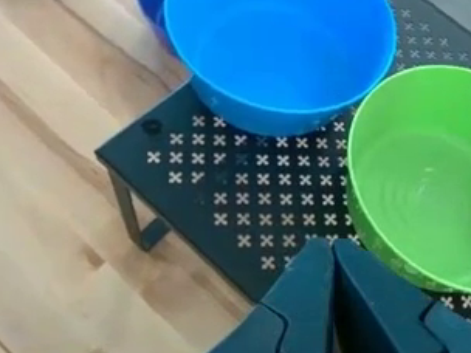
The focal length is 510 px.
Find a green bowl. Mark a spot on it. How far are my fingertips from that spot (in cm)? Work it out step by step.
Where the fingertips would meet: at (342, 266), depth ≈ 10.9 cm
Green bowl: at (468, 203), depth ≈ 28.2 cm
Ahead = object depth - fingertip depth = 28.2 - 10.9 = 17.3 cm
Right of the fingertips ≈ 8.8 cm
Down from the fingertips ≈ -0.6 cm
Distance = √(ahead² + right² + down²) = √(17.3² + 8.8² + (-0.6)²) = 19.4 cm
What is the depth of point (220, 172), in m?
0.264
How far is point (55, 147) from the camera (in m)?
0.415
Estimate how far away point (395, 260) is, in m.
0.216
